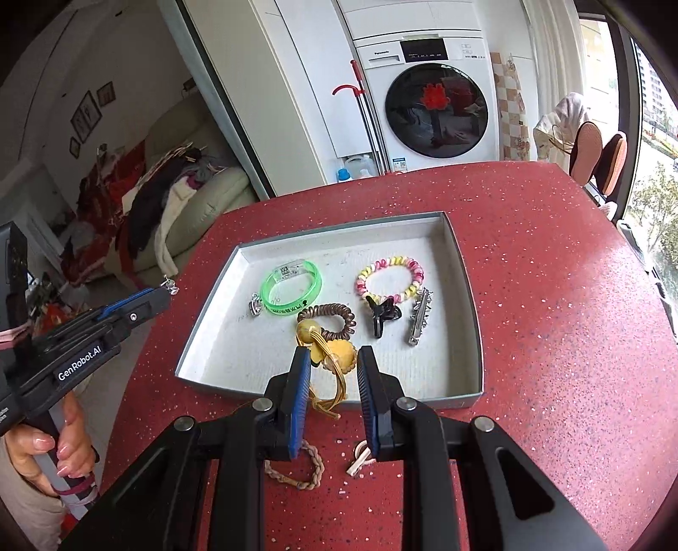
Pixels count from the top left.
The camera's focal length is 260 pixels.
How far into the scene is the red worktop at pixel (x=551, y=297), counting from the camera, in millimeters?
197 millimeters
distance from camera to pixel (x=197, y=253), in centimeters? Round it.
49 centimeters
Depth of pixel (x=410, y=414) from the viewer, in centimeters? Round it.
7 centimeters
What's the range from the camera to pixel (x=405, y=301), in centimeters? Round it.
25 centimeters
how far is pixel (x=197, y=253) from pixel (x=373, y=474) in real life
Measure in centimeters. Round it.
50 centimeters
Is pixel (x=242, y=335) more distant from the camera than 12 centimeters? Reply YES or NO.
YES
